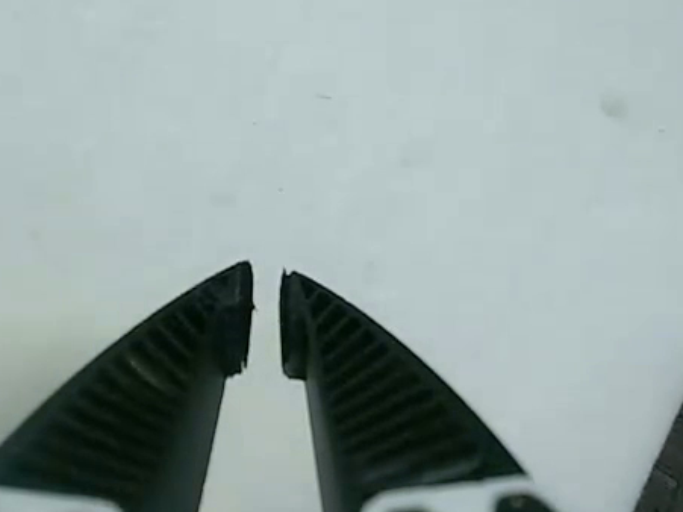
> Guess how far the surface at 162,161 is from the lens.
215 mm
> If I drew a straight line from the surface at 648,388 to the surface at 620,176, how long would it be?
71 mm
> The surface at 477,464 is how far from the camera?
90 mm
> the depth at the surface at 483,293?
226 mm
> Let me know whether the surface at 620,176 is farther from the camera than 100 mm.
yep
